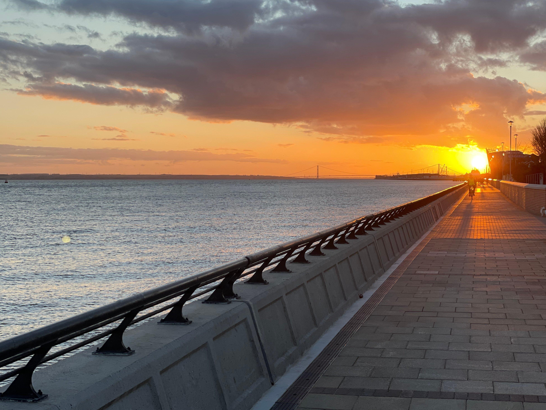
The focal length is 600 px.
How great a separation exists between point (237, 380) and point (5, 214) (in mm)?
73343

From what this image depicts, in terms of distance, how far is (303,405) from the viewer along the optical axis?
4925 millimetres

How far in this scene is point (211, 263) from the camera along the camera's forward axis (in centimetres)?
2736

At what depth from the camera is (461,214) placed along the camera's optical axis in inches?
1329

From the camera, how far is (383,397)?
5056mm

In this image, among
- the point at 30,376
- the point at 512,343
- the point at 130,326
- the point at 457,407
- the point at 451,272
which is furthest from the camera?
the point at 451,272

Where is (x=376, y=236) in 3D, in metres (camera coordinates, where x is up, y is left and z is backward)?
(-0.66, -2.16, -12.59)

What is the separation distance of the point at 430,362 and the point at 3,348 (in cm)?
449

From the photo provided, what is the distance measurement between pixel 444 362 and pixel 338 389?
1.39 metres

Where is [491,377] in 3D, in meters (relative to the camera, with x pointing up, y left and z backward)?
(-1.59, -2.01, -5.53)

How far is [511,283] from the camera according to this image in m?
11.0

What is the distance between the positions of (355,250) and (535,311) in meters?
3.14

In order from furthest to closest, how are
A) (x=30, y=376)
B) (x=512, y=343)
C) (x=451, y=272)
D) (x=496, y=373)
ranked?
(x=451, y=272) → (x=512, y=343) → (x=496, y=373) → (x=30, y=376)

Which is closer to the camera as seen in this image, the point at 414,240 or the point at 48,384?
the point at 48,384

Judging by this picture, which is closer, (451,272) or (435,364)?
(435,364)

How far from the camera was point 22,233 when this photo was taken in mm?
45821

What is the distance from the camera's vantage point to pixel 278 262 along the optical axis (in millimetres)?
7590

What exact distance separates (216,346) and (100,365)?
1.25m

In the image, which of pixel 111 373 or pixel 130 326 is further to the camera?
pixel 130 326

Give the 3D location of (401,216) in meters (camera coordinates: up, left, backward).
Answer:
(-0.34, -3.96, -18.62)

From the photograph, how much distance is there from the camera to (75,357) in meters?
3.82

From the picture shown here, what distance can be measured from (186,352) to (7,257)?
29.9m

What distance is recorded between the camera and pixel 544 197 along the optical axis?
101ft
